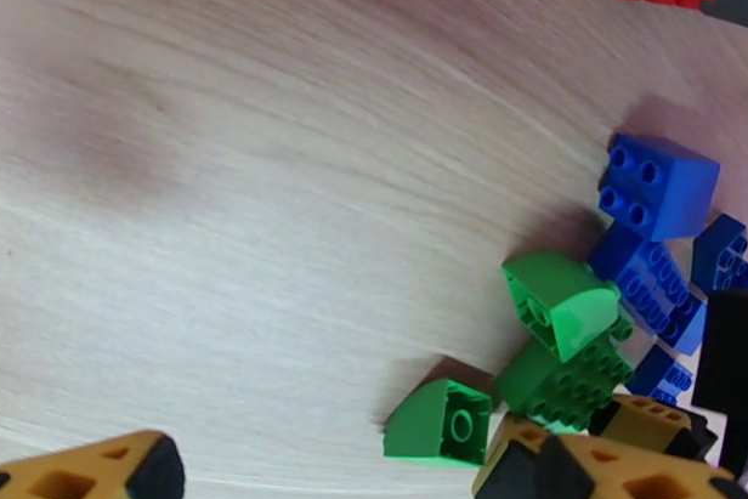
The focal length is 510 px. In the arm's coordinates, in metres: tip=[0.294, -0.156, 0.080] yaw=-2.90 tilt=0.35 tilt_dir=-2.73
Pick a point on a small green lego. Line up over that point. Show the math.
Small green lego: pixel (440, 424)
Spot straight below the gripper: (278, 279)
Offset right in the picture ≈ 0.051 m
Offset up in the picture ≈ -0.061 m
Picture right, in the arm's axes = (cos(yaw), sin(yaw)) = (cos(-2.90), sin(-2.90)) = (-0.971, -0.239)
Picture up, in the arm's axes = (-sin(yaw), cos(yaw)) = (0.239, -0.971)
Move = offset right * picture right + offset up * picture up = 0.051 * (-0.971, -0.239) + (-0.061) * (0.239, -0.971) = (-0.064, 0.047) m
Goal = tip + move = (0.294, -0.156) + (-0.064, 0.047) = (0.230, -0.109) m
Length of the move = sqrt((-0.064)^2 + 0.047^2) = 0.079 m
Lined up already (within 0.02 m)? 0.079 >= 0.02, so no
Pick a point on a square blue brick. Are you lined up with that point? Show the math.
Square blue brick: pixel (659, 186)
Spot straight below the gripper: (278, 279)
Offset right in the picture ≈ 0.128 m
Offset up in the picture ≈ 0.027 m
Picture right, in the arm's axes = (cos(yaw), sin(yaw)) = (cos(-2.90), sin(-2.90)) = (-0.971, -0.239)
Picture up, in the arm's axes = (-sin(yaw), cos(yaw)) = (0.239, -0.971)
Move = offset right * picture right + offset up * picture up = 0.128 * (-0.971, -0.239) + 0.027 * (0.239, -0.971) = (-0.118, -0.057) m
Goal = tip + move = (0.294, -0.156) + (-0.118, -0.057) = (0.176, -0.213) m
Length of the move = sqrt((-0.118)^2 + (-0.057)^2) = 0.131 m
Lined up (within 0.02 m)? 0.131 >= 0.02, so no
